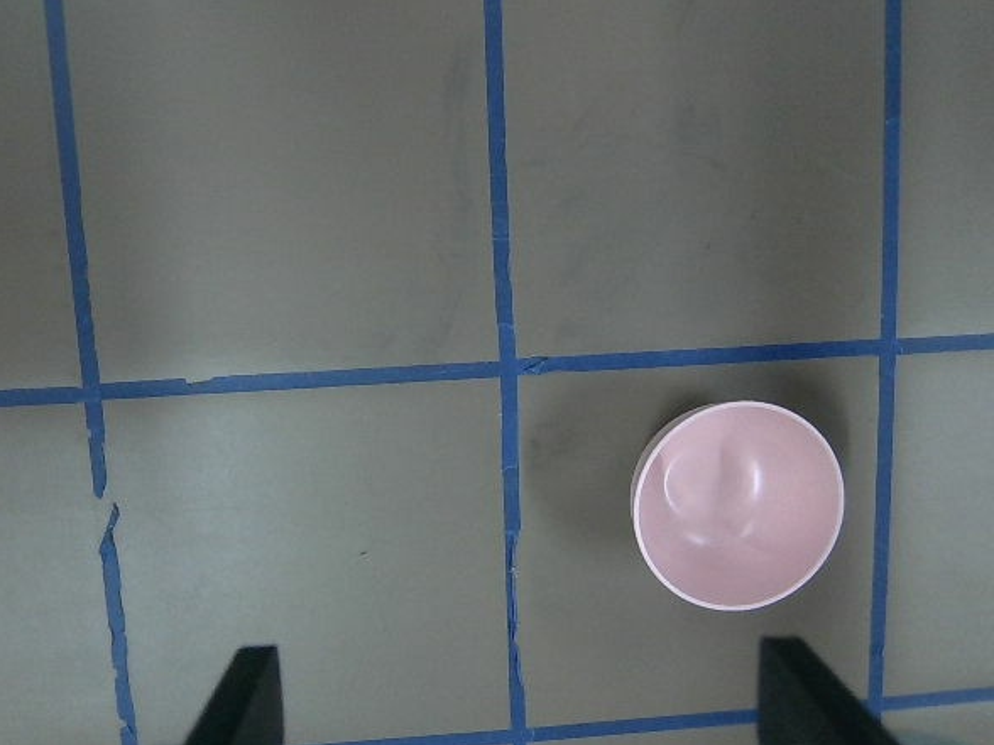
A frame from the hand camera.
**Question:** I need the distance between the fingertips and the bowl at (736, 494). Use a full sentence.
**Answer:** The gap from the gripper tips to the bowl at (736, 494) is around 35.5 centimetres.

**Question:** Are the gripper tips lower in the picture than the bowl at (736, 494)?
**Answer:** Yes.

